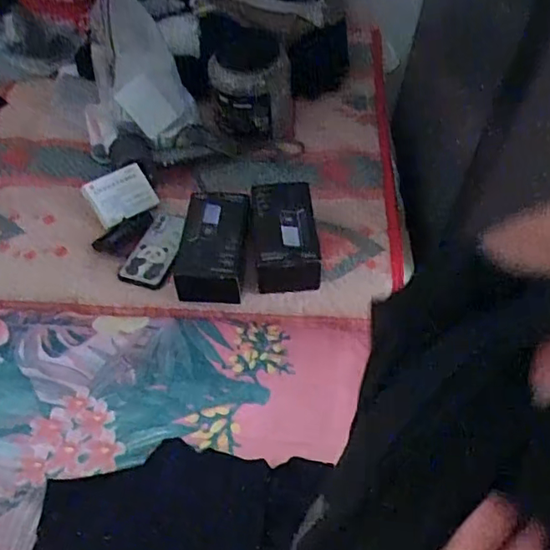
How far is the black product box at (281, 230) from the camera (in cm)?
96.2
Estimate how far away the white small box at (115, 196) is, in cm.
102.5
